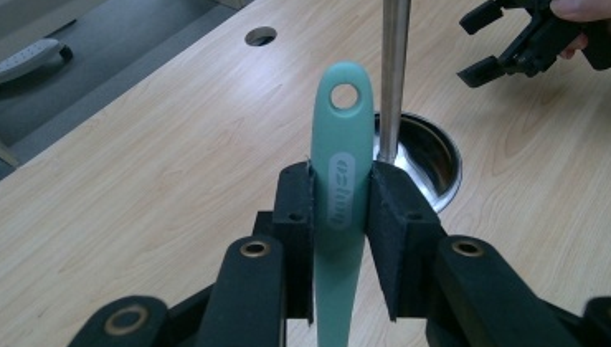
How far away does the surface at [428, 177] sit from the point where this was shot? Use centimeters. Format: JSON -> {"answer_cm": 35.8}
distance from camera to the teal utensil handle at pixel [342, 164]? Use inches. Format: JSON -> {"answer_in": 4.0}
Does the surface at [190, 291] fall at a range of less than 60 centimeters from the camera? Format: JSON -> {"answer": true}
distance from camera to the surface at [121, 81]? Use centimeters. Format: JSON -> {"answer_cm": 157.6}
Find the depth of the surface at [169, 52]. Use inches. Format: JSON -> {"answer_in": 65.1}
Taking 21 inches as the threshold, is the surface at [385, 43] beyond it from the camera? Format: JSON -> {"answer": false}
